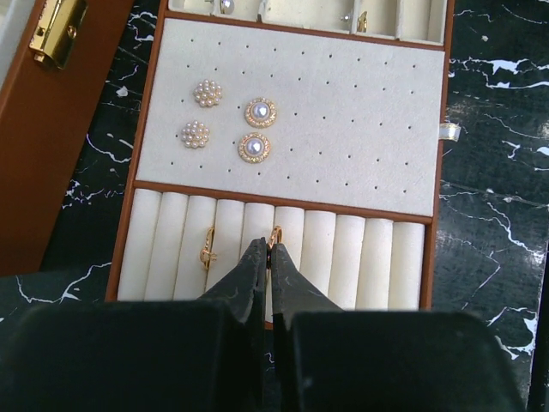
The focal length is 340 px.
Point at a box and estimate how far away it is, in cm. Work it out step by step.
Pixel: (357, 94)
Endpoints: (135, 145), (441, 156)
Size in the image = √((441 - 135)² + (156 - 145)²) = 306 px
Physical size ≈ 15.3 cm
Distance from the camera = focal length × physical size / size in the image = 340 × 15.3 / 306 = 17.0 cm
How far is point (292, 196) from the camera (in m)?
0.165
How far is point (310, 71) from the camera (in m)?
0.172
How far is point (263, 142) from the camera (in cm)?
16.5
